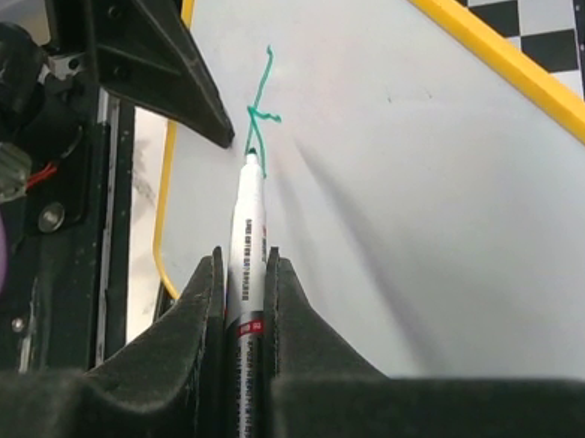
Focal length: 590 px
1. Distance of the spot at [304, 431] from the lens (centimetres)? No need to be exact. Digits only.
4
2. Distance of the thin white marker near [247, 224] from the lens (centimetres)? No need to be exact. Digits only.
16
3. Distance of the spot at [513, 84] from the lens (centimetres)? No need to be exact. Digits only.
15
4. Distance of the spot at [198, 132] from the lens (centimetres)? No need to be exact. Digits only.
26
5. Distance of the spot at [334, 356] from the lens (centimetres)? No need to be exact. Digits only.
9
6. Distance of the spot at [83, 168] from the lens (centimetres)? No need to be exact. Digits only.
55
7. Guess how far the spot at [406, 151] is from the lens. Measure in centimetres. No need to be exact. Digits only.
18
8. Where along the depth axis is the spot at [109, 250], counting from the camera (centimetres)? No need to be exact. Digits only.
52
